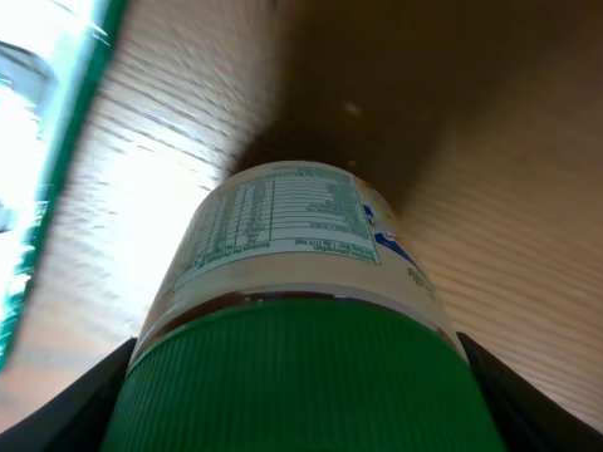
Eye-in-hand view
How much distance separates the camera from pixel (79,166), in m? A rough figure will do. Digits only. 0.13
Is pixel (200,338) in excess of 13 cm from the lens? no
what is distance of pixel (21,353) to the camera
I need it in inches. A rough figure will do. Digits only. 7
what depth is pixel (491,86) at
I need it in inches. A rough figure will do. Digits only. 5
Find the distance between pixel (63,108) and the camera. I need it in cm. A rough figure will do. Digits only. 11
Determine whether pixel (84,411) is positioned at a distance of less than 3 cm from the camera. no
